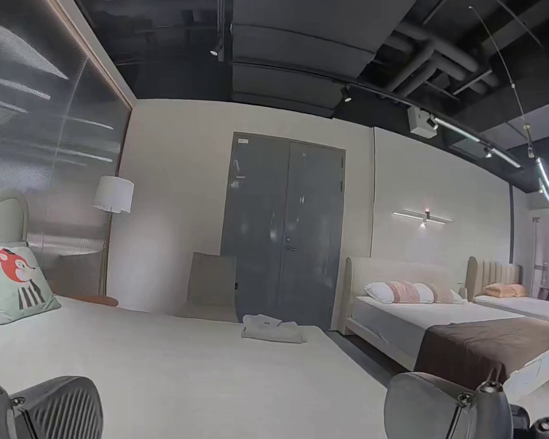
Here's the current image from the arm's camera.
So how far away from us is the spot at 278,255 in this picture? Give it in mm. around 2975 millimeters
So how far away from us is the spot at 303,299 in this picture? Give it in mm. around 2971 millimeters
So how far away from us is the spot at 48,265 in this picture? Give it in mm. around 1498 millimeters
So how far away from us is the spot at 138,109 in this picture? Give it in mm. around 2875 millimeters
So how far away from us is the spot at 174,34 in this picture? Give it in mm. around 2793 millimeters
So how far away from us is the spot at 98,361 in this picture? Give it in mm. around 588 millimeters
